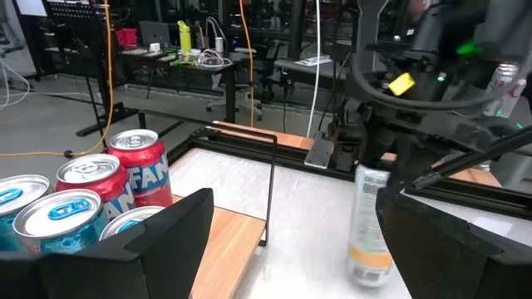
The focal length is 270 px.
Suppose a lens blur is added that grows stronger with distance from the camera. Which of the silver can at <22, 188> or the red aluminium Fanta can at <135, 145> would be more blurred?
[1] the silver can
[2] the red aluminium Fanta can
[2] the red aluminium Fanta can

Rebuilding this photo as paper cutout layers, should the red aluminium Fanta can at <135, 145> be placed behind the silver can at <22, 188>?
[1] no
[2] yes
[2] yes

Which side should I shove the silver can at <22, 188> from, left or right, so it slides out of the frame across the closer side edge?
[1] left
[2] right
[2] right

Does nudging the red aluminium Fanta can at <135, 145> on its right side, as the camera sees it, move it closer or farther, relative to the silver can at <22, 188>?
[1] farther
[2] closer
[2] closer

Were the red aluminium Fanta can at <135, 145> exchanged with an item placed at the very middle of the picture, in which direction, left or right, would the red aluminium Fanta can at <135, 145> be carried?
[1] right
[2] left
[1] right

